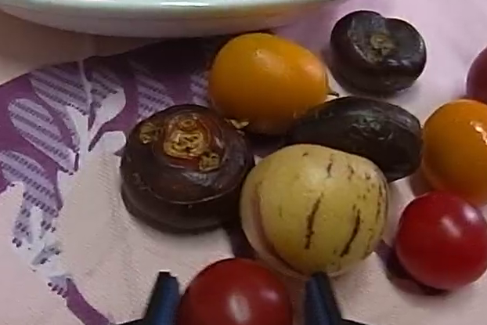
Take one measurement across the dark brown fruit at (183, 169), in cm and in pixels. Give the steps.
Physical span ≈ 4.0 cm
Opposite edges: (166, 231), (201, 106)
Span in the image = √((201 − 166)² + (231 − 106)²) = 130 px
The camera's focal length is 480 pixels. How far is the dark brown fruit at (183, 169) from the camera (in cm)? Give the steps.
Distance from the camera = focal length × physical span / span in the image = 480 × 4.0 / 130 = 14.8 cm
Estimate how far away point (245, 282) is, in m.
0.111
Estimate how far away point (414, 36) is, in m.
0.189
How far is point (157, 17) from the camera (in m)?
0.157
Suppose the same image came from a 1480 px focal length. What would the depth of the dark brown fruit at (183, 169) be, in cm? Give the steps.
Distance from the camera = focal length × physical span / span in the image = 1480 × 4.0 / 130 = 45.5 cm
